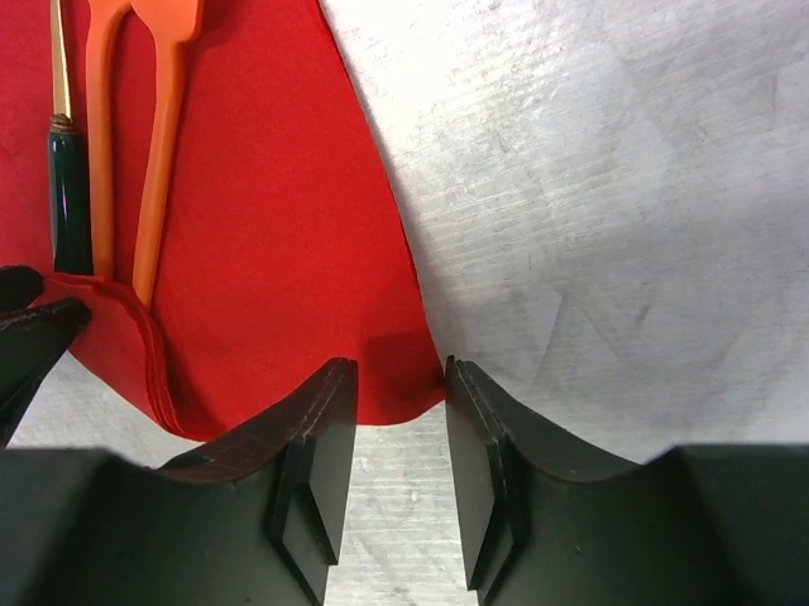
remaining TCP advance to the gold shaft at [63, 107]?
approx. 77 mm
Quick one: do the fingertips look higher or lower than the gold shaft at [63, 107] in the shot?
lower
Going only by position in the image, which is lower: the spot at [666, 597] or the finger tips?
the spot at [666, 597]
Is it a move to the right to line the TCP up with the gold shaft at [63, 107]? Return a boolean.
false
